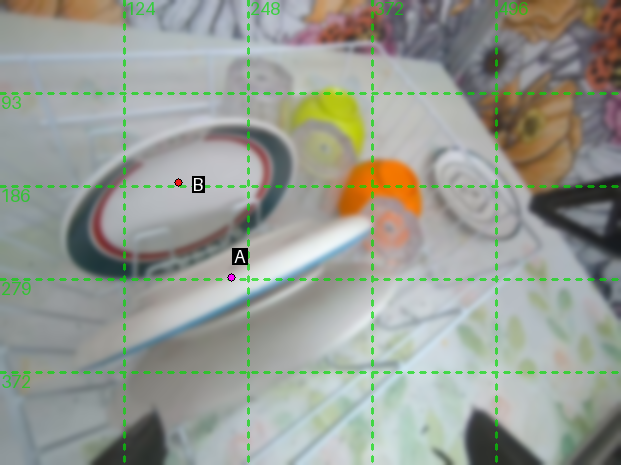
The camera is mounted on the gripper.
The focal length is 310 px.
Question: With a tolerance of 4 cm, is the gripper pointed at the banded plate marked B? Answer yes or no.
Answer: No.

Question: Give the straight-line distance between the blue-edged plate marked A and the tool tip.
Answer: 6.7 cm.

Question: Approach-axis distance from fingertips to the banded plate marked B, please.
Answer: 16.2 cm.

